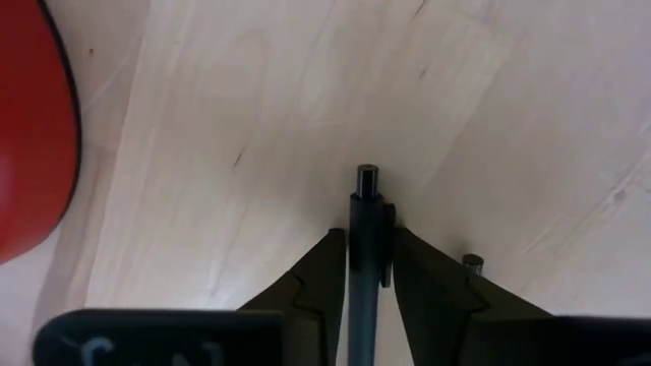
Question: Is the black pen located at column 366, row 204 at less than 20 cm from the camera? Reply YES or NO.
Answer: YES.

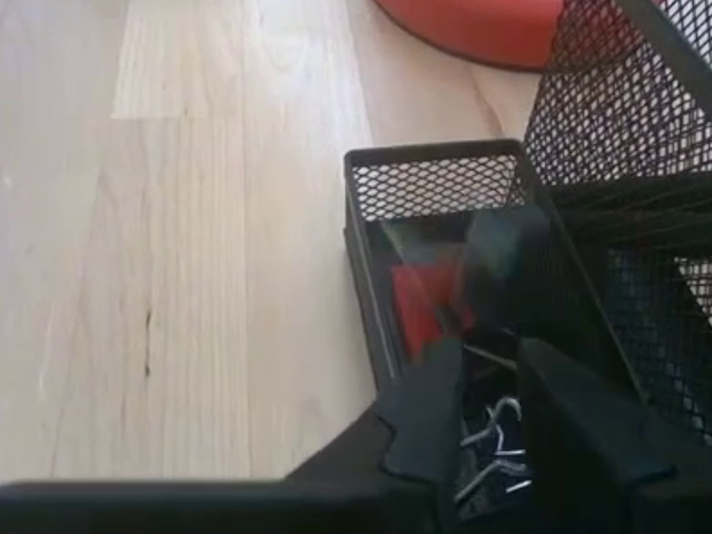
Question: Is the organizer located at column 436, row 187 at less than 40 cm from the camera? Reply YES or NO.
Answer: YES.

